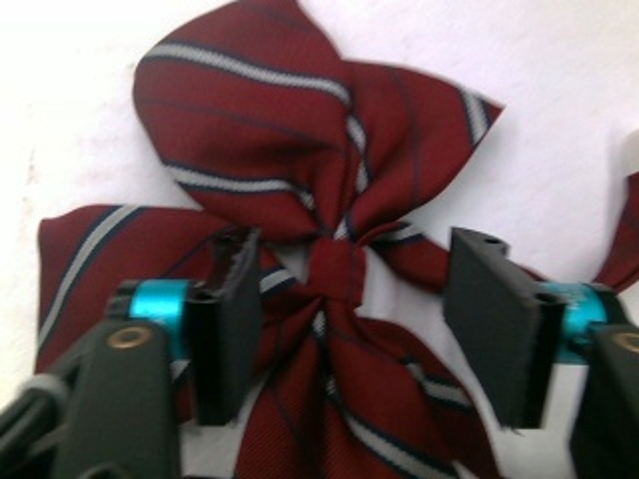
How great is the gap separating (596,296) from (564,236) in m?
0.054

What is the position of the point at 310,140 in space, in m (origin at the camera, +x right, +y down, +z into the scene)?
(-0.002, -0.027, 0.117)

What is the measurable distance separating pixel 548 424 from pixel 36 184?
0.167 meters

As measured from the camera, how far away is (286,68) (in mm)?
124

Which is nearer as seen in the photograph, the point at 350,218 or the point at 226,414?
the point at 226,414

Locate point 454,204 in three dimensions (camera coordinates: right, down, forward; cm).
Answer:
(4.0, -1.0, 12.8)

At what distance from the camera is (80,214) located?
4.55 inches

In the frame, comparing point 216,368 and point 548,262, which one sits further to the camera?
point 548,262

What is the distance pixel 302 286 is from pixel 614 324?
66mm

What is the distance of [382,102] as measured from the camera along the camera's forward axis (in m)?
0.122

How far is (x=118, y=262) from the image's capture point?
4.33 inches

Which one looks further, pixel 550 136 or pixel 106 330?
pixel 550 136

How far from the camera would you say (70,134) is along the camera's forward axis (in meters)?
0.140

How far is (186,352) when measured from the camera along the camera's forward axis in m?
0.071

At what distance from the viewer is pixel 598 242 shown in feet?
0.408

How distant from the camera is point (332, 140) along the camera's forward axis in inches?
4.61

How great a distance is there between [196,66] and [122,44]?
0.129 ft

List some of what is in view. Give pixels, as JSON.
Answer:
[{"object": "bow tie", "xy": [306, 190]}]
